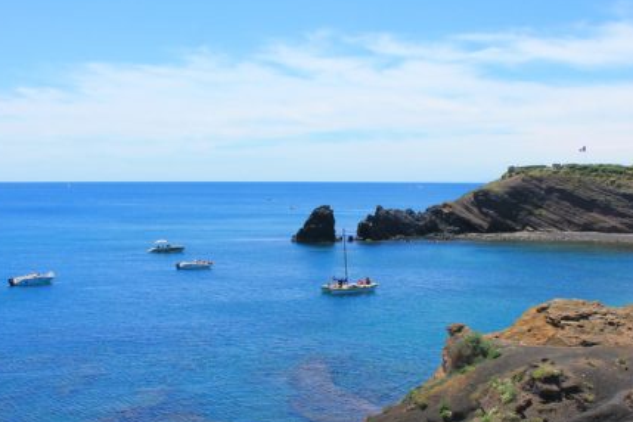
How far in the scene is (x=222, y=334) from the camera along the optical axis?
78.0m

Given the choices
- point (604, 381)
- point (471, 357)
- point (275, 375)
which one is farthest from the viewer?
point (275, 375)

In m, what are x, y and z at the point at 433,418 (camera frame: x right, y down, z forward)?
(4.88, 8.73, 32.71)

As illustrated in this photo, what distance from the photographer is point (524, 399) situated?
29.1m

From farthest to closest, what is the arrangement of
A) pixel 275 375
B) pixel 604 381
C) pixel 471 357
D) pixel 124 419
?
pixel 275 375, pixel 124 419, pixel 471 357, pixel 604 381

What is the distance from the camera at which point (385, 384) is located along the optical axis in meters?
57.6

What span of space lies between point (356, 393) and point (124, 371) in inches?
797

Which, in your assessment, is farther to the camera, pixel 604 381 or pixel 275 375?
pixel 275 375

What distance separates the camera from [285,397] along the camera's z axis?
5591 centimetres

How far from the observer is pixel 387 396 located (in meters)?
54.6

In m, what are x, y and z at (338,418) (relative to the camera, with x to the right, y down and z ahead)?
(1.41, 13.37, 50.66)

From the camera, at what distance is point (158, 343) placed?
7489 centimetres

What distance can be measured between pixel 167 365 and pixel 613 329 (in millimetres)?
40235

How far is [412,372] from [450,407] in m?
29.0

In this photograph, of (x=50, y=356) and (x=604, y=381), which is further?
(x=50, y=356)

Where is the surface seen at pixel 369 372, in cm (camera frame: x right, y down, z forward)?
(413, 1263, 6140)

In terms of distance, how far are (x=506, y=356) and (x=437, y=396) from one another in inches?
138

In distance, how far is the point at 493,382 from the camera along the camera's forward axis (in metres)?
31.5

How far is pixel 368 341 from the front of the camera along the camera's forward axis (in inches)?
2867

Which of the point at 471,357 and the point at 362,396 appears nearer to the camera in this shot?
the point at 471,357

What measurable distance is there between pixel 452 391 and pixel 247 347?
40475 mm

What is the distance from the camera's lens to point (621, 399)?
26.1 metres

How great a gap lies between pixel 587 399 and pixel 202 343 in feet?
167
